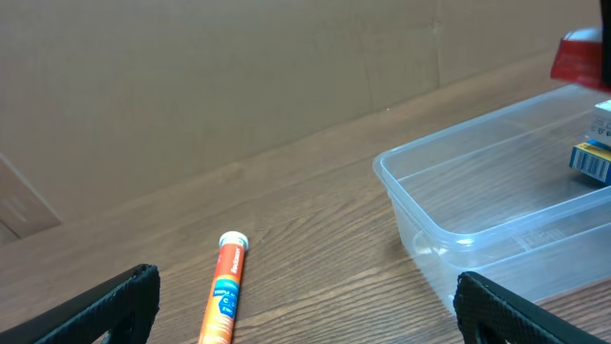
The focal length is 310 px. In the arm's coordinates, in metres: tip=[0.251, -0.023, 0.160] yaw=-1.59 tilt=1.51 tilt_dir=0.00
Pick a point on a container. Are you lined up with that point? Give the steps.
Container: at (482, 161)
Going straight down, the gripper lands: below the image
Gap right in the image ≈ 0.152 m
Gap up in the image ≈ 0.211 m
Image right, in the arm's axes = (cos(yaw), sin(yaw)) = (cos(-1.59), sin(-1.59)) = (-0.019, -1.000)
Image up, in the arm's axes = (-sin(yaw), cos(yaw)) = (1.000, -0.019)
Move = gap right × image right + gap up × image up = 0.152 × (-0.019, -1.000) + 0.211 × (1.000, -0.019) = (0.208, -0.156) m
Goal = tip + move = (0.251, -0.023) + (0.208, -0.156) = (0.459, -0.179) m
Length of the move = √(0.208² + (-0.156)²) = 0.260 m
Lined up (within 0.02 m)? 0.260 ≥ 0.02, so no
